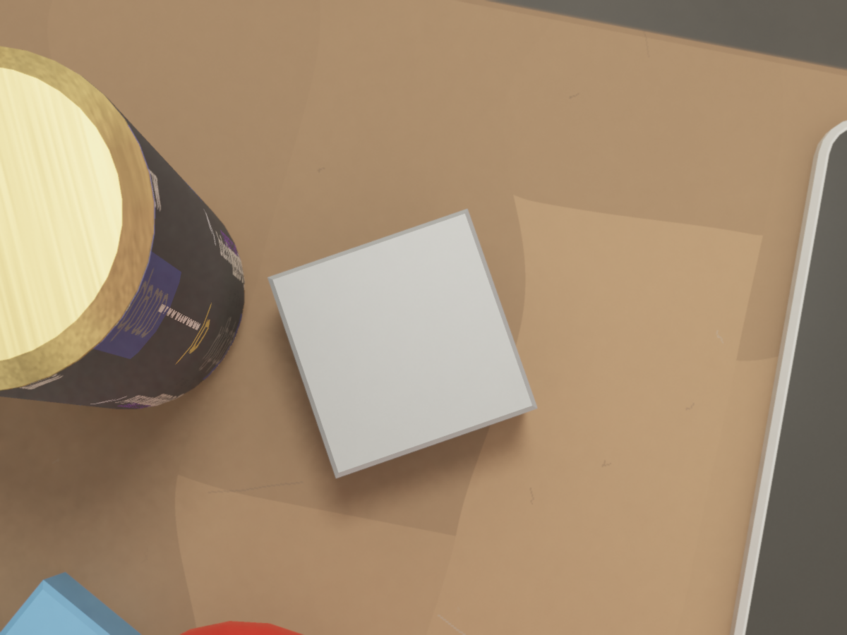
sensor-to-block at column 401, row 343 distance: 33.6 centimetres
sensor-to-can at column 101, row 252 distance: 24.6 centimetres
sensor-to-spot at pixel column 332, row 428 distance: 33.4 centimetres
sensor-to-spot at pixel column 331, row 62 distance: 38.4 centimetres
sensor-to-spot at pixel column 609, row 388 distance: 37.8 centimetres
sensor-to-spot at pixel column 22, row 633 distance: 35.0 centimetres
